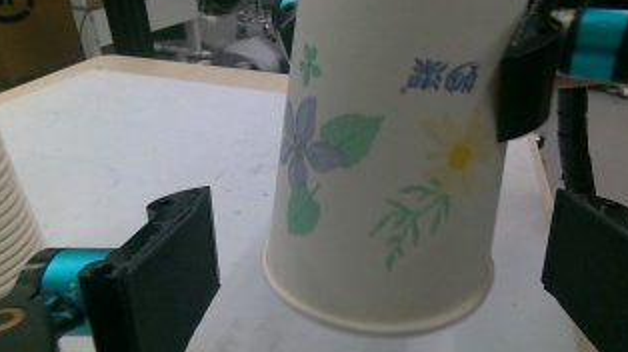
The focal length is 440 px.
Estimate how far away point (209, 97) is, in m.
0.46
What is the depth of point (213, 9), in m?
3.31
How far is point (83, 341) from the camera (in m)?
0.20
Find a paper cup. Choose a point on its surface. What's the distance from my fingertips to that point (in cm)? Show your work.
Where the fingertips would meet: pixel (379, 236), depth ≈ 11.4 cm
Paper cup: pixel (379, 261), depth ≈ 9.9 cm
Forward = object depth − fingertip depth = 9.9 − 11.4 = -1.5 cm
Right of the fingertips ≈ -0.1 cm
Down from the fingertips ≈ 0.5 cm
Distance = √(forward² + right² + down²) = √((-1.5)² + (-0.1)² + 0.5²) = 1.6 cm
